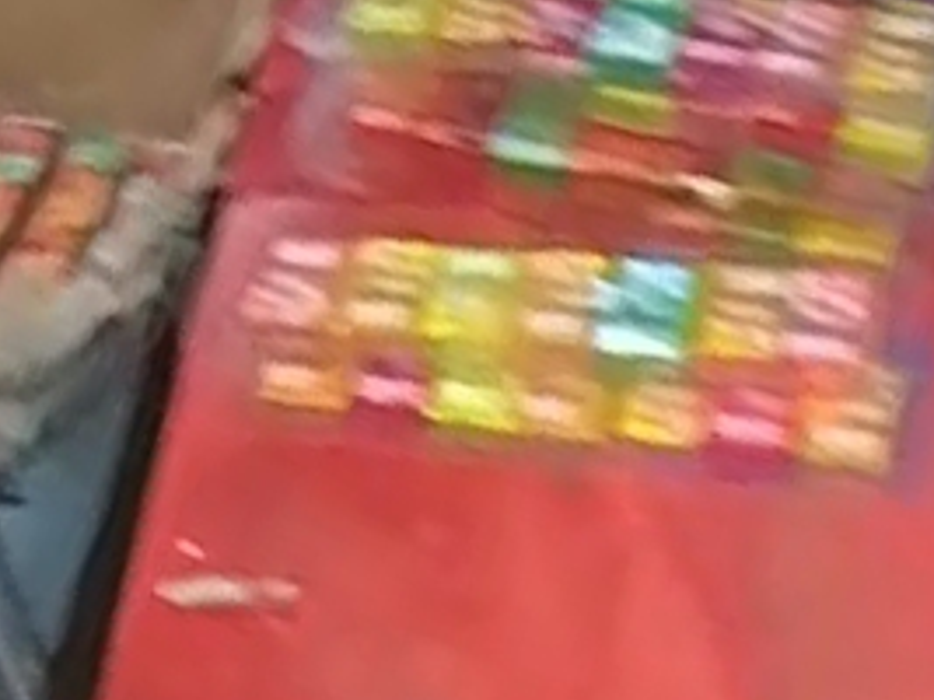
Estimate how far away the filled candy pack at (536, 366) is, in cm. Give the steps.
Edge pixels: (243, 316), (906, 375)
Actual size ≈ 12.6 cm
Size in pixels = √((906 - 243)² + (375 - 316)²) = 666 px
Focal length ≈ 2080 px
Distance = focal length · actual size / size in pixels = 2080 · 12.6 / 666 = 39.4 cm
